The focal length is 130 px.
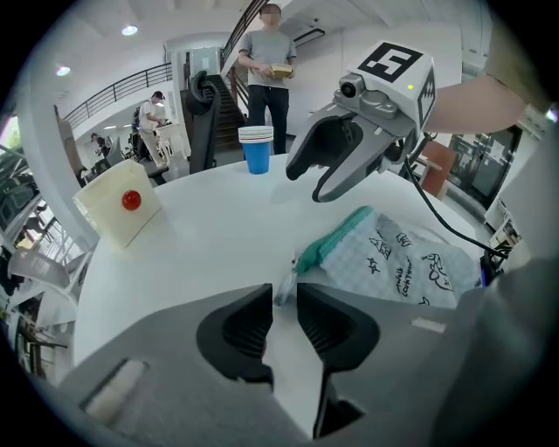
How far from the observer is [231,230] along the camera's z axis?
0.166 metres

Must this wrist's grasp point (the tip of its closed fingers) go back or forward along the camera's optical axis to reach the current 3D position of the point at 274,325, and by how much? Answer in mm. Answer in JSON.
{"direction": "back", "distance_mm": 21}

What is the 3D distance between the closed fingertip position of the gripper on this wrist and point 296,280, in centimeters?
1.0

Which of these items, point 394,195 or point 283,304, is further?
point 394,195

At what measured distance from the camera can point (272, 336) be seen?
0.082 m

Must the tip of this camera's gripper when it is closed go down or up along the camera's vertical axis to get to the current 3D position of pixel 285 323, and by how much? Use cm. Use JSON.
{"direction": "down", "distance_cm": 3.0}

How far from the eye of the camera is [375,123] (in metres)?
0.090

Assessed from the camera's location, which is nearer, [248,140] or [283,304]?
[283,304]

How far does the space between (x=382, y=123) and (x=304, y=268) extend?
155 mm

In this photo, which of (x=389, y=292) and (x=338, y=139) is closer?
(x=389, y=292)

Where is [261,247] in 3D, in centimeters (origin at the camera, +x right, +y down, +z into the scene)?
(-2.1, 3.1, 14.6)

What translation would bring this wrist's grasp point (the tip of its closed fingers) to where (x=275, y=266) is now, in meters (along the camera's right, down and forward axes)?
(-0.013, -0.006, 0.018)

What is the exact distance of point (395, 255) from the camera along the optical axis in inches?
4.52

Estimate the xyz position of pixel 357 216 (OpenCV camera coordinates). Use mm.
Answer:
(98, -4, 153)

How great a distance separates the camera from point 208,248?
14.3cm

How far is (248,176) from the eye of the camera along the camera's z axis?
0.288m

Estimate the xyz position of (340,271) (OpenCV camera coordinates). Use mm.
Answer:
(54, 47, 109)

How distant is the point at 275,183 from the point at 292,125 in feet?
12.704

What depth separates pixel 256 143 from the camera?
0.810 ft

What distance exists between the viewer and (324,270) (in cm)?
12.0

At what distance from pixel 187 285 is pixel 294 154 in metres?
0.181

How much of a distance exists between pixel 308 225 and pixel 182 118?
2.807 meters

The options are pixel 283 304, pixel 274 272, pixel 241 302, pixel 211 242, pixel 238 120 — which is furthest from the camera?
pixel 238 120

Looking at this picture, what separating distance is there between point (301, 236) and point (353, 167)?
0.095 metres

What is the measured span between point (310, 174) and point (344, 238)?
0.213 m

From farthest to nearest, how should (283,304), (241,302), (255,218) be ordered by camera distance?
(255,218) → (283,304) → (241,302)

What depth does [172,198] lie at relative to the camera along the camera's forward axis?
229 mm
